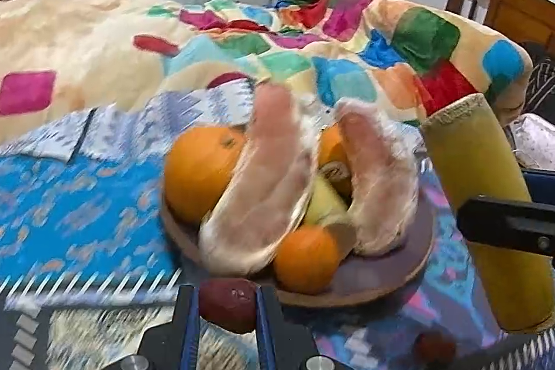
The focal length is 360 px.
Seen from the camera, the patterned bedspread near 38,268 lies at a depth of 199 millimetres.
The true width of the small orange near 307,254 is 32 millimetres.
